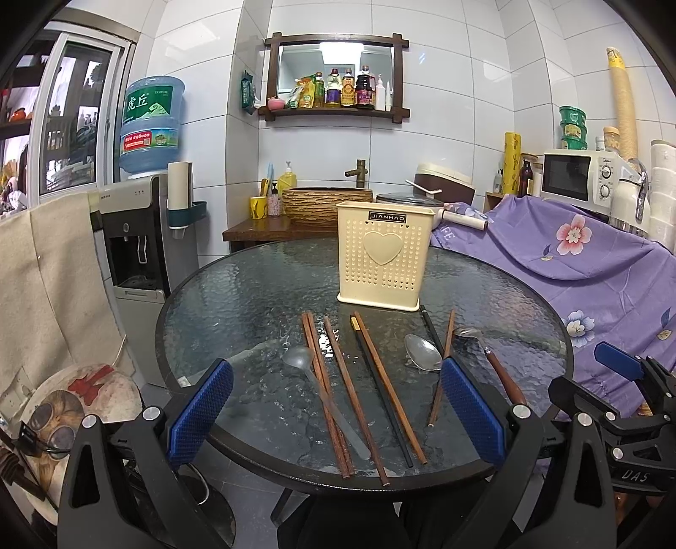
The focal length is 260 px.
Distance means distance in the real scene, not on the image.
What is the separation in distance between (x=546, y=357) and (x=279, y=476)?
0.367 meters

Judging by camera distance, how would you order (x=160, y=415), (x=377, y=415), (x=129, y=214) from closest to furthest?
(x=160, y=415), (x=377, y=415), (x=129, y=214)

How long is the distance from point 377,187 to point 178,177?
95.8cm

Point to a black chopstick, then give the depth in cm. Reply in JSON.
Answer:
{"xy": [382, 393], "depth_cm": 23.5}

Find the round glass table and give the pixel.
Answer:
(237, 296)

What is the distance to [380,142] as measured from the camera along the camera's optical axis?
3.899 ft

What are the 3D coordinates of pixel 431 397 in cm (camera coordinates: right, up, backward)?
(9.5, -11.4, -23.2)

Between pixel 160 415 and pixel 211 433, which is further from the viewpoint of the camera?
pixel 211 433

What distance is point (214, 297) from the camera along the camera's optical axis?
0.420m

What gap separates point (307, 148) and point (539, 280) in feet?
3.944

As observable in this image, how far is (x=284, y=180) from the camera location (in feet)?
3.954

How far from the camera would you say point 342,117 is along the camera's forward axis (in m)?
1.139

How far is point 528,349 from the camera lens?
0.962 ft

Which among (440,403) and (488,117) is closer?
(440,403)

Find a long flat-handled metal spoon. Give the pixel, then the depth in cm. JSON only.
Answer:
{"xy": [325, 397], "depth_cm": 23.1}

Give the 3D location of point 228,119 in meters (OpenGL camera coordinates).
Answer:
(-0.436, 0.659, -0.820)

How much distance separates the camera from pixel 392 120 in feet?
3.690

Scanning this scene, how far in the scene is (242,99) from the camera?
33.90 inches

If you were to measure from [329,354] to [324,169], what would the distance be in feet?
3.848

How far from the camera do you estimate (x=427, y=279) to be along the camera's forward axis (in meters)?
0.528
